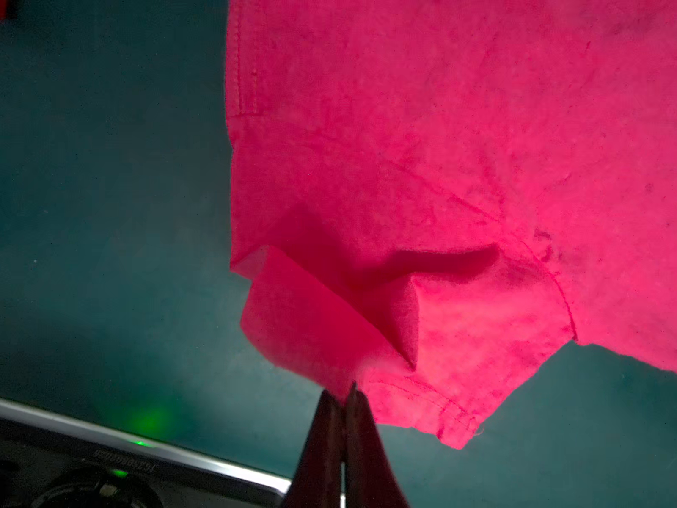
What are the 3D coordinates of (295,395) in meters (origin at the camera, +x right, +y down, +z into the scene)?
(-0.025, 0.078, 0.169)

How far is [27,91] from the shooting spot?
0.413 ft

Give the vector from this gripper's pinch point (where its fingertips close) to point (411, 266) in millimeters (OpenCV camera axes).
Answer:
(36, -42, 53)

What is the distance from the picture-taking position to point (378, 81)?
0.131 m

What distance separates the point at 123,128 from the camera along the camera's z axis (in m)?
0.131

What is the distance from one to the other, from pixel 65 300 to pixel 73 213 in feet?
0.143

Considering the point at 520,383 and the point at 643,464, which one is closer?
the point at 520,383

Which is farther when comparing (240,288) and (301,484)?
(240,288)

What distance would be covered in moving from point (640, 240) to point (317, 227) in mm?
177

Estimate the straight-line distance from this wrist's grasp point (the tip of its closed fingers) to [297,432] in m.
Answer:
0.099

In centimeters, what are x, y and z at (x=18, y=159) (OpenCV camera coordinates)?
(-14.6, -4.1, 13.2)

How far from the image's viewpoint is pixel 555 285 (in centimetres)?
15.4

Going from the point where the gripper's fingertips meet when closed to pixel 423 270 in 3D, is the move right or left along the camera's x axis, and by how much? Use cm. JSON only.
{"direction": "right", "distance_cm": 4.3}

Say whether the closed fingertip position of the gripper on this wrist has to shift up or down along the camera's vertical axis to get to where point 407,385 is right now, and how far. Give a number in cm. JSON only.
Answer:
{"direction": "down", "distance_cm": 2.2}

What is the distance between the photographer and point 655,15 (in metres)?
0.125

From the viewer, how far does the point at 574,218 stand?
0.149m

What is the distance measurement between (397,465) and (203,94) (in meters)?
0.227

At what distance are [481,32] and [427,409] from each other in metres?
0.190

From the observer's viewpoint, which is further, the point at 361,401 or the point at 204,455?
the point at 204,455

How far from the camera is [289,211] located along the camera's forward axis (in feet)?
0.471

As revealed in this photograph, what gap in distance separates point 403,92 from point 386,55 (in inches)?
0.65

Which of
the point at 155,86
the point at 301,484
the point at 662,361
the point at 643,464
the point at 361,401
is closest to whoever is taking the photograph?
the point at 301,484

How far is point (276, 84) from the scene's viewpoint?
129 mm

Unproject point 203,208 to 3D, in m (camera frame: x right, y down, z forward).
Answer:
(-0.066, -0.021, 0.141)

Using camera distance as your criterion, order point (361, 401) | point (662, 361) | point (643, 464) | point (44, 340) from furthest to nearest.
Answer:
point (643, 464) > point (662, 361) > point (44, 340) > point (361, 401)

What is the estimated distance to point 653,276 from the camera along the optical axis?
0.156 metres

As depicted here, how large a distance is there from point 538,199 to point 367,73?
4.19 inches
